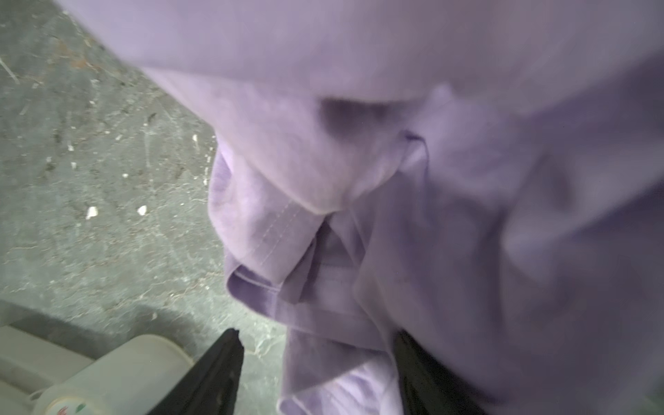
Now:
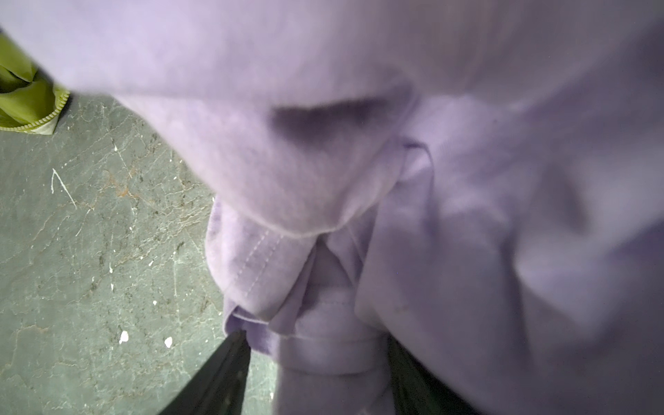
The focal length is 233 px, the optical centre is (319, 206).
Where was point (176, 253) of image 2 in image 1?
[148, 125]
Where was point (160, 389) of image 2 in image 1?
[135, 253]
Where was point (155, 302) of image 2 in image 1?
[125, 175]
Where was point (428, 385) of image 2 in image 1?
on the gripper
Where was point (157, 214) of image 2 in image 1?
[123, 85]
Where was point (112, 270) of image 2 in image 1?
[72, 148]
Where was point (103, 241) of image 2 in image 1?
[59, 118]
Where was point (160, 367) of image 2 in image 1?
[134, 233]
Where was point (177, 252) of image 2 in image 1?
[148, 124]
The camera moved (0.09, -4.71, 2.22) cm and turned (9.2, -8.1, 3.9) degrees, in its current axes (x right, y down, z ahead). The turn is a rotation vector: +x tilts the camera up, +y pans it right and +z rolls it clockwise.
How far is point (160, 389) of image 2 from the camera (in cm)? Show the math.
In image 1: (135, 253)
Lens distortion: small, but non-square pixels can throw off triangulation
Depth by eye ≈ 15.6 cm
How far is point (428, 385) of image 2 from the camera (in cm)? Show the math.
In image 1: it moves with the camera, so can't triangulate
Depth by eye ≈ 6.6 cm
